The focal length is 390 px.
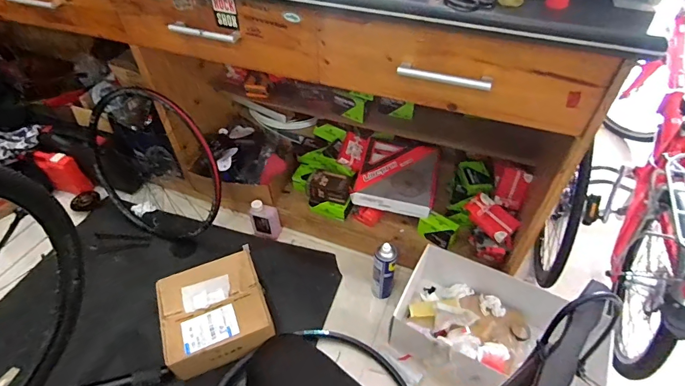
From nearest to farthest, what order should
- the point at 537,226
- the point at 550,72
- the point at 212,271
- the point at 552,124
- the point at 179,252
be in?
the point at 550,72
the point at 552,124
the point at 537,226
the point at 212,271
the point at 179,252

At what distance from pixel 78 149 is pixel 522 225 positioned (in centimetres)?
160.9

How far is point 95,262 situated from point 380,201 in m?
0.98

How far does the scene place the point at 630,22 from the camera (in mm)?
669

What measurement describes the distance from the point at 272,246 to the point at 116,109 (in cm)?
74.0

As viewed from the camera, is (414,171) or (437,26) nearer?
(437,26)

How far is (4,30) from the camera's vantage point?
1662mm

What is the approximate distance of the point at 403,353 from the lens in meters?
1.12

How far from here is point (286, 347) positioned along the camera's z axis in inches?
24.98

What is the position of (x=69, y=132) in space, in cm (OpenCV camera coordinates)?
(-103.7, -23.0, 148.9)

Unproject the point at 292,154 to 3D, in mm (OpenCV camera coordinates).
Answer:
(-185, -143, 1456)

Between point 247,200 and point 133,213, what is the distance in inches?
19.29

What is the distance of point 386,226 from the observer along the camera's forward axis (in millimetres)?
1316

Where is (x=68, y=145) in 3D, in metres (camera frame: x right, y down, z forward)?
(-1.059, -0.183, 1.515)

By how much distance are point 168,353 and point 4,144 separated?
1.19m

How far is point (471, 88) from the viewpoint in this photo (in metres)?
0.76

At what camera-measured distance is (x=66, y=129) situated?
1488 mm

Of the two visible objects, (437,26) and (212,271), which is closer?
(437,26)

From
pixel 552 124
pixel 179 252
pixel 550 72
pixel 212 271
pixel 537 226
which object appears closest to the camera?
pixel 550 72

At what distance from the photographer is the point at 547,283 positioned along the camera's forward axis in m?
1.15

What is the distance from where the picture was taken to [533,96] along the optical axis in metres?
0.76

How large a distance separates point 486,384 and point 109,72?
172.3cm
